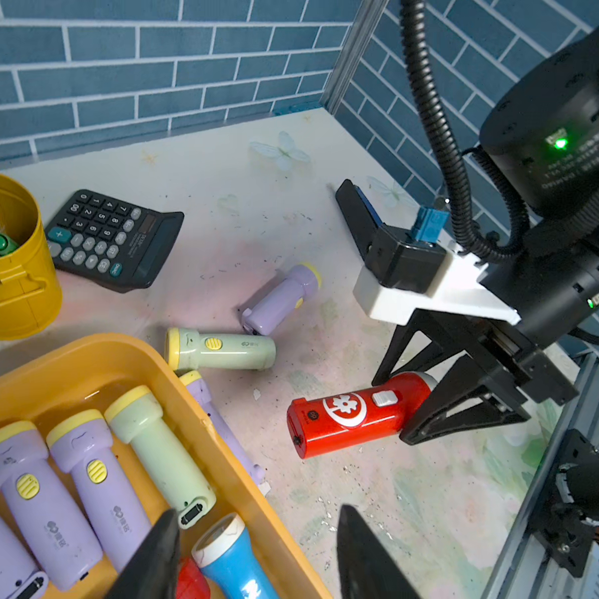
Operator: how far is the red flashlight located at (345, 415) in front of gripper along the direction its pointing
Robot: About 117 mm.
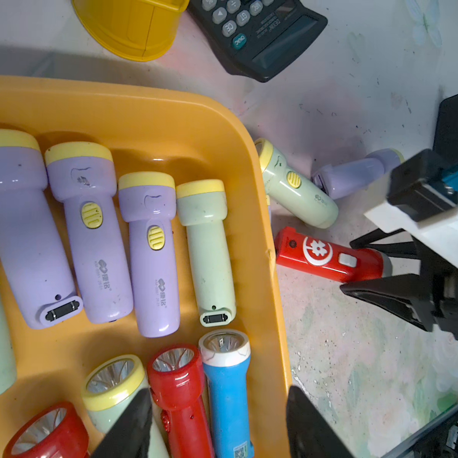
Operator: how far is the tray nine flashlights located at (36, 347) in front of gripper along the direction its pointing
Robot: About 81 mm.
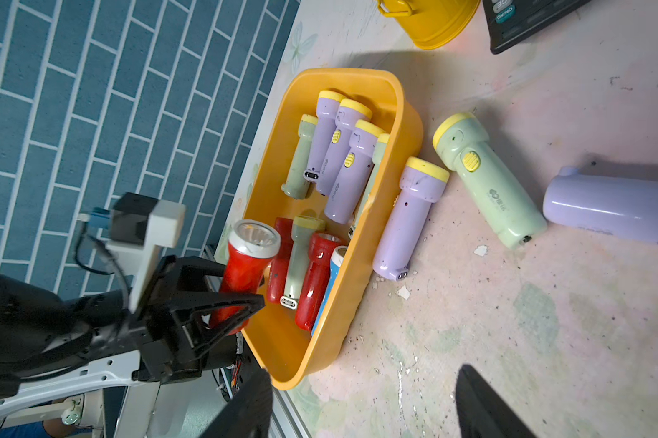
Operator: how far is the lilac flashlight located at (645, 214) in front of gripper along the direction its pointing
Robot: About 98 mm.
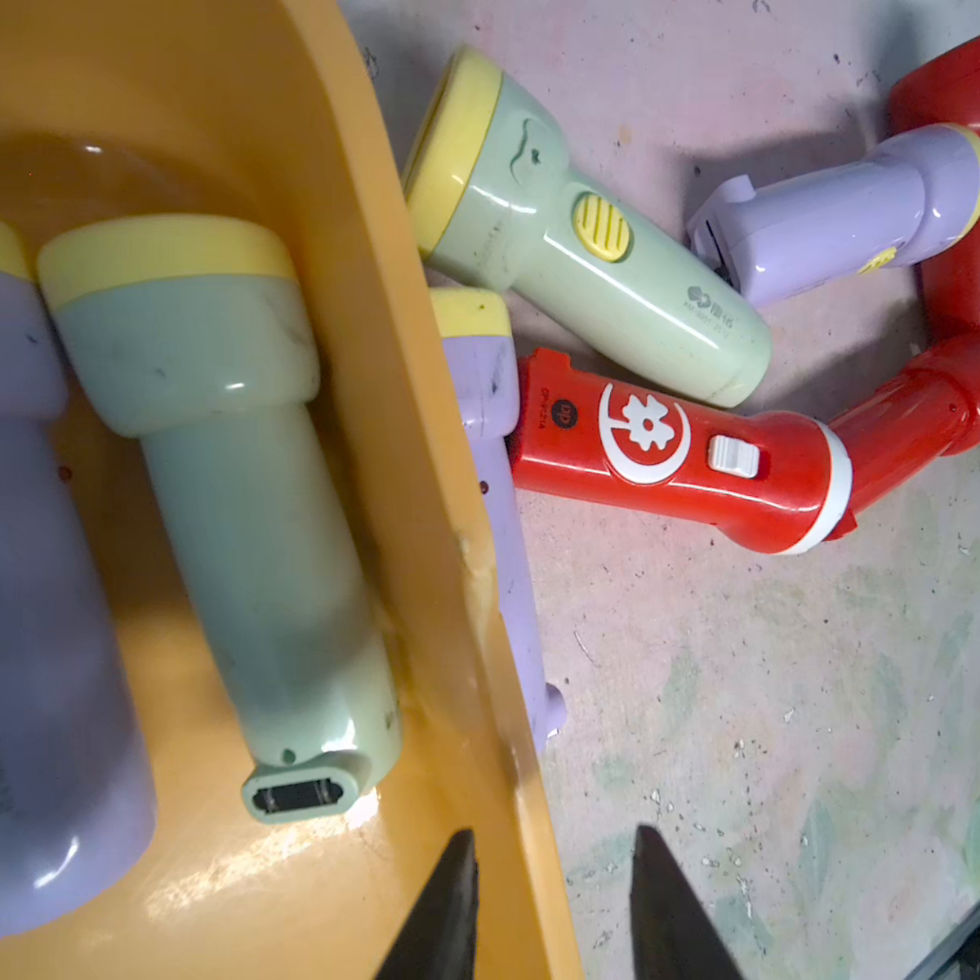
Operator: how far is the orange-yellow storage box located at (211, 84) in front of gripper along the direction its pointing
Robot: About 68 mm.
